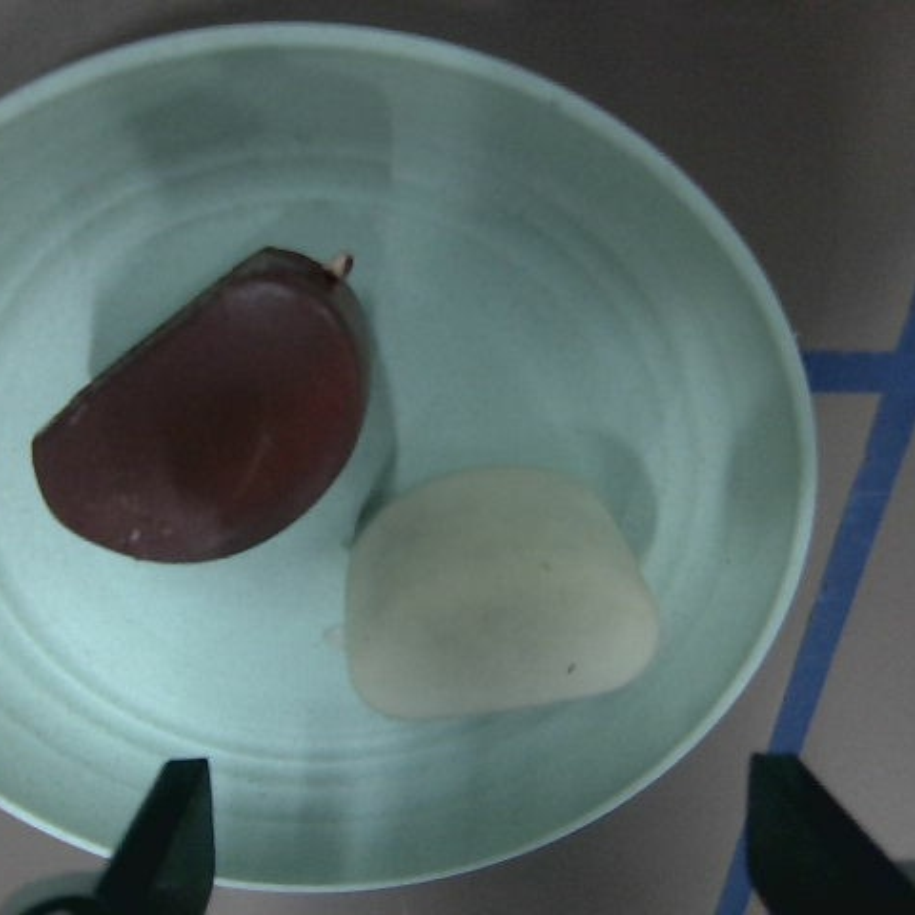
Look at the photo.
Up or down, in the image from the gripper's camera, to point the fingers at the dark bun at (210,441)?
Up

How much up or down, in end-effector terms, separates the jaws' aim from the plate at (553,246)?
3.8 in up

What's the remaining forward stroke to the plate at (553,246)?
0.7 in

The cream bun at (496,595) is the target. How far do I shift sideways and vertically to align?
0.2 in to the right and 1.3 in up

am i left of the dark bun at (210,441)
No

